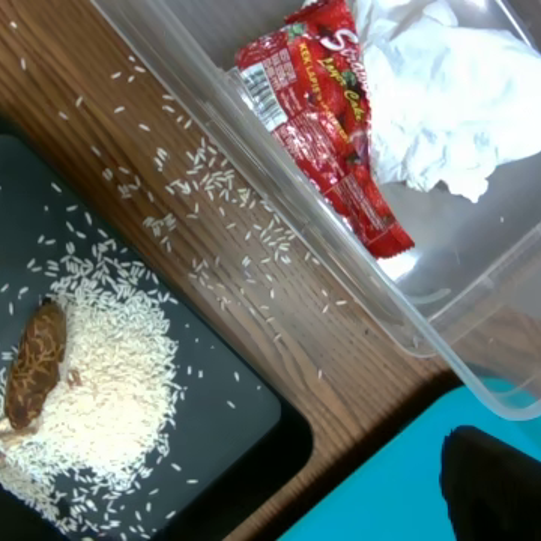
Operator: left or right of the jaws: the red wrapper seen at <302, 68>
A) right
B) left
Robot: A) right
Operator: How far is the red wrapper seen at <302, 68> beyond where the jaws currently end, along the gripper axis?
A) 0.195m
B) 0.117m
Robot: A) 0.195m
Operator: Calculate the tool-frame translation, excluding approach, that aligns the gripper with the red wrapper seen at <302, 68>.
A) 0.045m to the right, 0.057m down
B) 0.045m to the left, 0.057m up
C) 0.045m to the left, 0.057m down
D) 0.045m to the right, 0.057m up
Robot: D) 0.045m to the right, 0.057m up
